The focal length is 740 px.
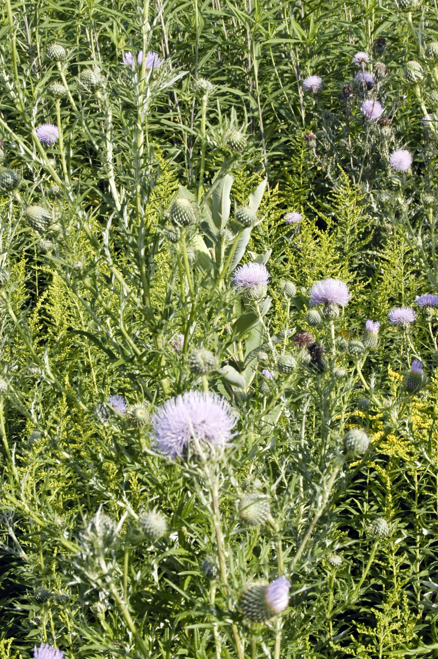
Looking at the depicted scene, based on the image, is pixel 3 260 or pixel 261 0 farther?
pixel 261 0

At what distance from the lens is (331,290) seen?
251 centimetres

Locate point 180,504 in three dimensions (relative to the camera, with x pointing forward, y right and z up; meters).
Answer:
(2.05, -0.11, -0.48)

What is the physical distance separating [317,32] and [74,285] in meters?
3.39

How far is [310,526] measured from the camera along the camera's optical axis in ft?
5.67

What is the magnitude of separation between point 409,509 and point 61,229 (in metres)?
2.11

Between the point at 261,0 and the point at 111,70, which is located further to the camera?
the point at 261,0

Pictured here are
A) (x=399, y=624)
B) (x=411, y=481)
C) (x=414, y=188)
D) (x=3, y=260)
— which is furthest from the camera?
(x=414, y=188)

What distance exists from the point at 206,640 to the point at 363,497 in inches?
54.5

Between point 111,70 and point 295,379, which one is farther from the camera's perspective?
point 111,70

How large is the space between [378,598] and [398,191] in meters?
1.59

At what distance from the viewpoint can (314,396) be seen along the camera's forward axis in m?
2.36

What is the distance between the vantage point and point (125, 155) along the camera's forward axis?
92.3 inches

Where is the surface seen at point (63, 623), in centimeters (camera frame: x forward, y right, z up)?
(262, -55, -104)

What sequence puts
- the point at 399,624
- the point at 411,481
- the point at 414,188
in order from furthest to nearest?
1. the point at 414,188
2. the point at 411,481
3. the point at 399,624

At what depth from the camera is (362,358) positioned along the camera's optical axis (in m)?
2.50

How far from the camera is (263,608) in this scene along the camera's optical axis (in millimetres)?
1379

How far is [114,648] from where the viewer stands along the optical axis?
5.57 feet

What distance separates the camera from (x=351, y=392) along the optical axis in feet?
8.59

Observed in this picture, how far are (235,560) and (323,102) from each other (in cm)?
407

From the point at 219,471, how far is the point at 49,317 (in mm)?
3223

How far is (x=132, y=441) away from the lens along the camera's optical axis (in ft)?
7.07

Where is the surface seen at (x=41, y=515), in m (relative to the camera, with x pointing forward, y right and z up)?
(2.33, -0.56, -0.59)
